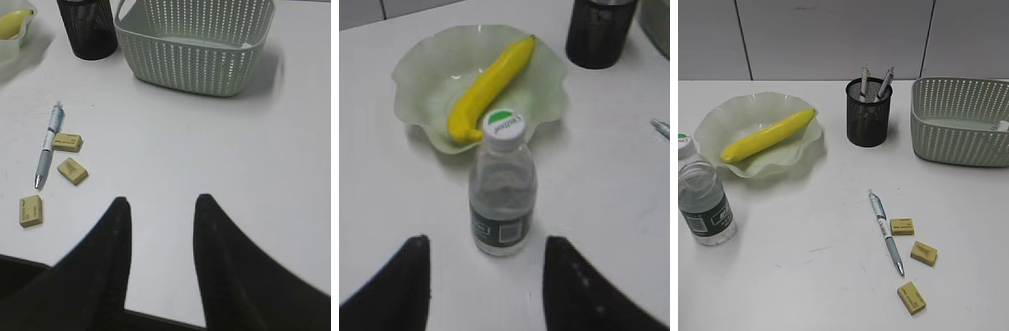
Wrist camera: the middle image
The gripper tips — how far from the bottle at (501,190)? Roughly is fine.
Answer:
about 8 in
